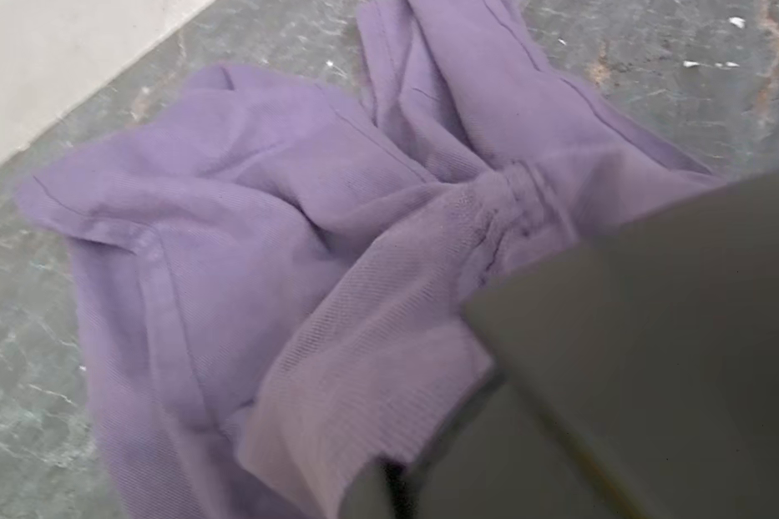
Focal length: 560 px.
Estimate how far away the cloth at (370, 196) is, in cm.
32.5
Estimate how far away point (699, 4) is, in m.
0.390
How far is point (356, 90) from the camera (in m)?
0.415
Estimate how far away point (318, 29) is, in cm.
45.9
